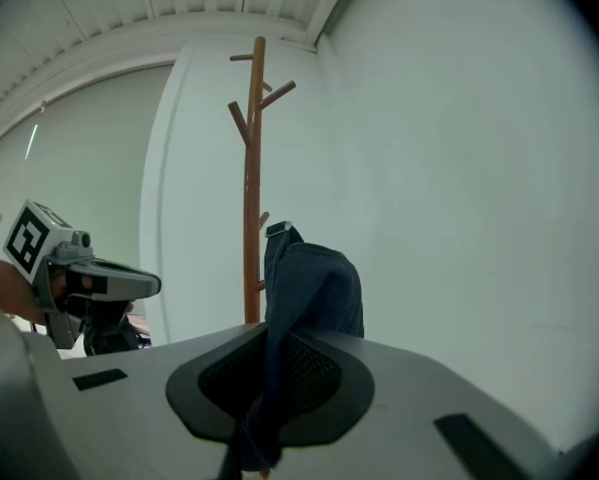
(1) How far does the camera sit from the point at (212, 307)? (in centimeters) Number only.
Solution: 68.4
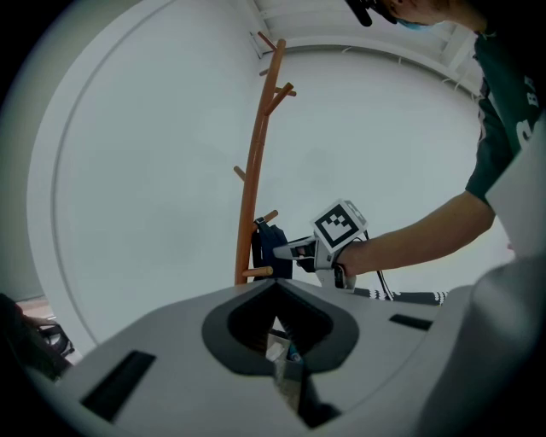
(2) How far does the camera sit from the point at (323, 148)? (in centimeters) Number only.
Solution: 71.2
